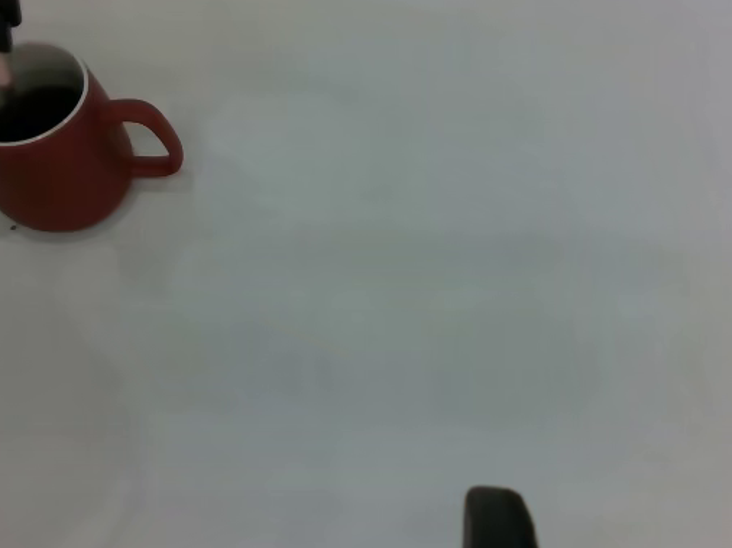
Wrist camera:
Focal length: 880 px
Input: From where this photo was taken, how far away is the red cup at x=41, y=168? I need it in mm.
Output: About 510 mm
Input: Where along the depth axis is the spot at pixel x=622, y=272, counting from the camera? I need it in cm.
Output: About 54.8 cm
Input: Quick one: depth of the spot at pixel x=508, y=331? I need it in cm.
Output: About 52.6 cm
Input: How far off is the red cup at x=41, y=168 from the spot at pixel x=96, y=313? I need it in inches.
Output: About 3.6 in
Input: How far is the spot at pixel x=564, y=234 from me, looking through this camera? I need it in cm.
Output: About 56.3 cm
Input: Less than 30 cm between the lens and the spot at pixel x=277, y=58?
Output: No
